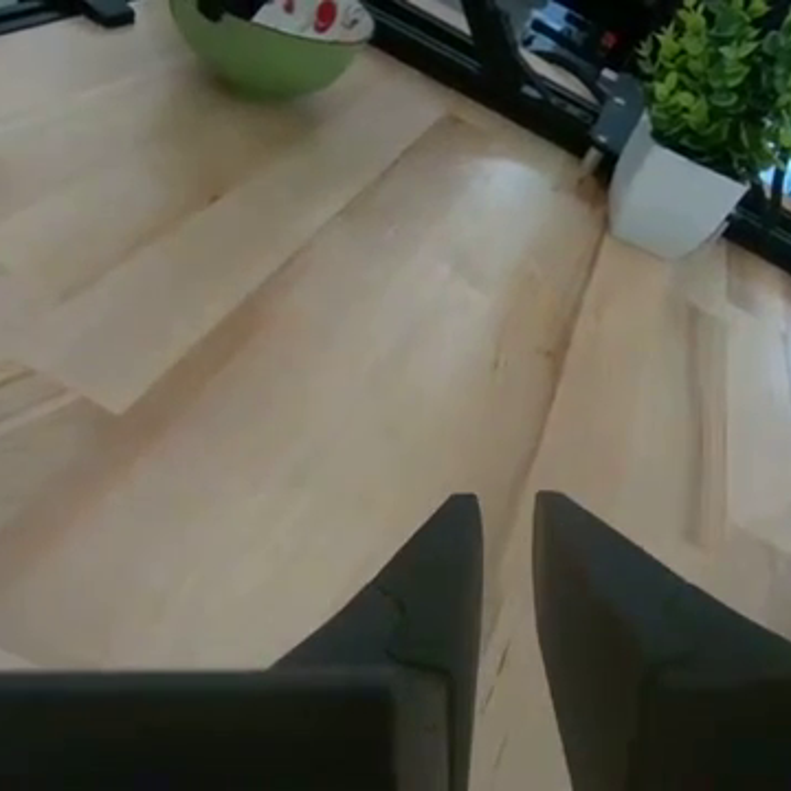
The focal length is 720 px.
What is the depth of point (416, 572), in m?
0.076
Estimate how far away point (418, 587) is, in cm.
7.3
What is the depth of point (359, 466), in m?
0.259
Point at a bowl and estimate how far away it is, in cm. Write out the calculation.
Pixel: (277, 53)
Edges: (192, 49), (359, 49)
Size in the image = 359 - 192 = 167 px
Real size ~ 9.0 cm
Depth = focal length * real size / size in the image = 720 * 9.0 / 167 = 38.8 cm
